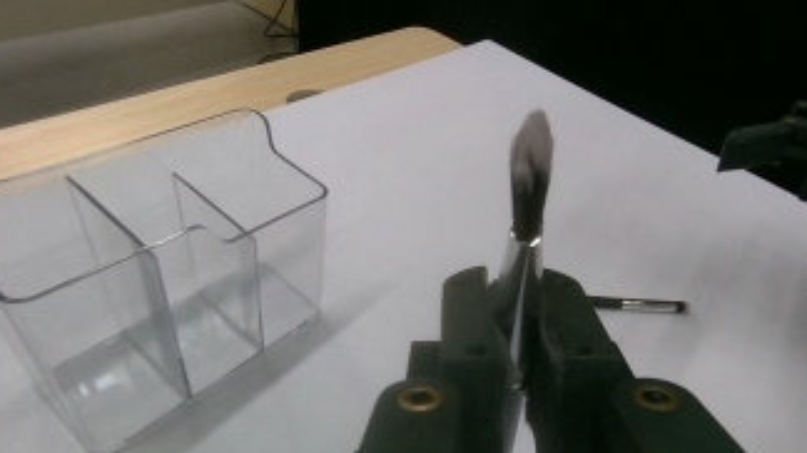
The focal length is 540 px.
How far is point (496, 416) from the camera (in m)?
0.078
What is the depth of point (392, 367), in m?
0.293
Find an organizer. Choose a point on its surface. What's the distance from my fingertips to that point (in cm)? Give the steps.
Where the fingertips would meet: at (502, 314), depth ≈ 11.4 cm
Organizer: at (138, 252), depth ≈ 18.2 cm
Forward = object depth - fingertip depth = 18.2 - 11.4 = 6.8 cm
Right of the fingertips ≈ -11.8 cm
Down from the fingertips ≈ -1.6 cm
Distance = sqrt(forward^2 + right^2 + down^2) = sqrt(6.8^2 + (-11.8)^2 + (-1.6)^2) = 13.7 cm
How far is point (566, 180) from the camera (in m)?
0.461
